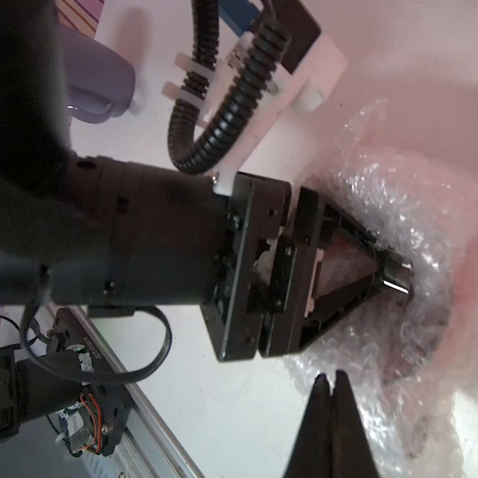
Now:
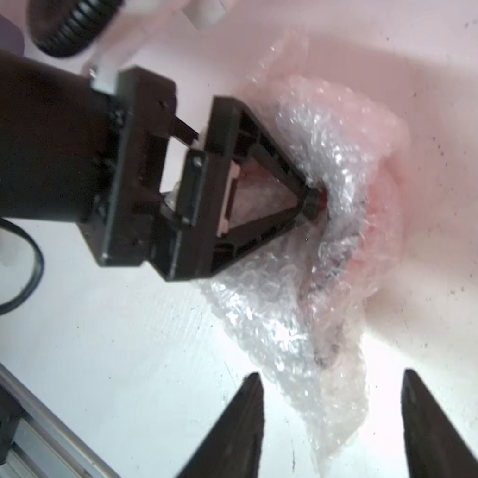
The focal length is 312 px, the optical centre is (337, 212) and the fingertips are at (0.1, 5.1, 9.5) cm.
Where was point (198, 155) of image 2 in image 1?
[289, 246]
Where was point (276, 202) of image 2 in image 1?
[355, 271]
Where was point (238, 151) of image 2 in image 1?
[323, 238]
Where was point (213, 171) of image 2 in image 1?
[302, 260]
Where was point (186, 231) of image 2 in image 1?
[279, 315]
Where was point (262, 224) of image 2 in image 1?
[343, 296]
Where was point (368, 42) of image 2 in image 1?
[464, 77]
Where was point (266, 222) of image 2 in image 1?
[347, 293]
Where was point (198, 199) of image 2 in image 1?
[289, 286]
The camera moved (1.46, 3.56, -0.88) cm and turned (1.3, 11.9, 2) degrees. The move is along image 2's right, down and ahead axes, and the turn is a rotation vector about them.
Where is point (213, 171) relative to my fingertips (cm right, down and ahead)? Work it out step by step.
Same point in image 1: (302, 260)
Lens distortion: small
Corrected for the turn = (302, 260) rotated by (-1.3, -11.9, -2) degrees = (236, 272)
Shift in y = 272 - 171 = 101 px
Pixels from centre = 272 - 212 = 60 px
Depth = (focal length · move down - pixels from centre · move ahead) / shift = (312 · 3.56 - 60 · (-0.88)) / 101 = (1110.72 - (-52.8)) / 101 = 1163.52 / 101 = 11.5 cm
Right of the camera = (x - centre x) · depth / focal length = (213 - 337) · 11.5 / 312 = -4.6 cm
Down from the camera = (y - centre y) · depth / focal length = (171 - 212) · 11.5 / 312 = -1.5 cm
Offset = (right, down, depth) - fingertips = (-4.6, -1.5, 11.5) - (0.1, 5.1, 9.5) = (-4.7, -6.6, 2.0) cm
Between the fingers? no
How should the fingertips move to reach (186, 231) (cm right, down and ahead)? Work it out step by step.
Same point in image 1: (279, 315)
Lens distortion: small
Corrected for the turn = (279, 315) rotated by (-1.3, -11.9, -2) degrees = (212, 333)
Shift in y = 333 - 231 = 102 px
Pixels from centre = 333 - 212 = 121 px
Depth = (focal length · move down - pixels from centre · move ahead) / shift = (312 · 3.56 - 121 · (-0.88)) / 102 = (1110.72 - (-106.48)) / 102 = 1217.2 / 102 = 11.9 cm
Right of the camera = (x - centre x) · depth / focal length = (186 - 337) · 11.9 / 312 = -5.8 cm
Down from the camera = (y - centre y) · depth / focal length = (231 - 212) · 11.9 / 312 = 0.7 cm
Offset = (right, down, depth) - fingertips = (-5.8, 0.7, 11.9) - (0.1, 5.1, 9.5) = (-5.9, -4.4, 2.4) cm
Between the fingers? no
